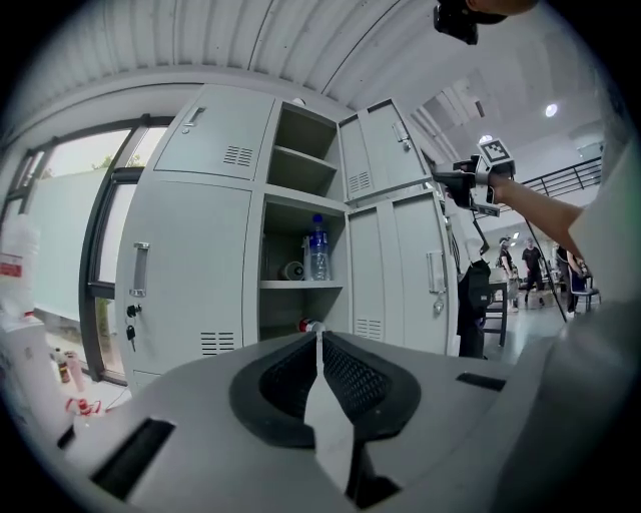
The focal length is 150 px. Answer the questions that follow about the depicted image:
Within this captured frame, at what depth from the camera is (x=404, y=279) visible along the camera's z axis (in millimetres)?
337

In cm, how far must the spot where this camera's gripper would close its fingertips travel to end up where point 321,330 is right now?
47.0

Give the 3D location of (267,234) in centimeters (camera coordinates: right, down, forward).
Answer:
(-24.4, -11.0, 69.2)

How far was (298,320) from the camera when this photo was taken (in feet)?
2.376

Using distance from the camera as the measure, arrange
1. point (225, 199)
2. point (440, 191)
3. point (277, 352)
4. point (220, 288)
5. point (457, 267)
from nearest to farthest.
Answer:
point (277, 352) → point (220, 288) → point (225, 199) → point (457, 267) → point (440, 191)

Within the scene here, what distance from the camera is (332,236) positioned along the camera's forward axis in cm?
53.1

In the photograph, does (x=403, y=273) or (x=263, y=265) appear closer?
(x=403, y=273)

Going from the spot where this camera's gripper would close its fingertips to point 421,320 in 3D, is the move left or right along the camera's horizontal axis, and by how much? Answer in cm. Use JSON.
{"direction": "right", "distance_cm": 22.7}

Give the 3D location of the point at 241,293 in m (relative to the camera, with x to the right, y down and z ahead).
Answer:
(-0.160, 0.073, 0.290)

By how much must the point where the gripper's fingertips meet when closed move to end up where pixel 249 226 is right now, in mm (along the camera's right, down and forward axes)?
(-163, -123, 207)

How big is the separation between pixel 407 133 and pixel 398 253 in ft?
1.253

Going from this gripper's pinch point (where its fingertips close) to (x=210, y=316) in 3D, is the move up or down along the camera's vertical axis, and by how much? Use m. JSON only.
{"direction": "down", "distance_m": 0.062}

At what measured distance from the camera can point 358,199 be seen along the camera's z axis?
0.442 metres

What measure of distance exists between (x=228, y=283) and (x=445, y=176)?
54.2 centimetres

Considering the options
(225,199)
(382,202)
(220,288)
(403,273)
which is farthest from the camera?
(382,202)

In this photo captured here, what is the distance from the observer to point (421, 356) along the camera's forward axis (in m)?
0.062

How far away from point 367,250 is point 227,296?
14.10 inches

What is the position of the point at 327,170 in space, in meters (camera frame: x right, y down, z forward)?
(0.031, -0.350, 0.557)

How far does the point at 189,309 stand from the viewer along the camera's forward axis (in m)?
0.235

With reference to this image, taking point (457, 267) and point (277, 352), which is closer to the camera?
point (277, 352)

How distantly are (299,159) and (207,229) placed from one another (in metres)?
0.403

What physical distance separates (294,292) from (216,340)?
1.628ft

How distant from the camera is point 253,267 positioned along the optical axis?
1.013 feet

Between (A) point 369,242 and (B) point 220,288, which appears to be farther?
(A) point 369,242

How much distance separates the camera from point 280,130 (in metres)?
0.538

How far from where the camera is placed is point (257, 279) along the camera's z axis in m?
0.312

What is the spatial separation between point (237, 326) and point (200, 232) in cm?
20.8
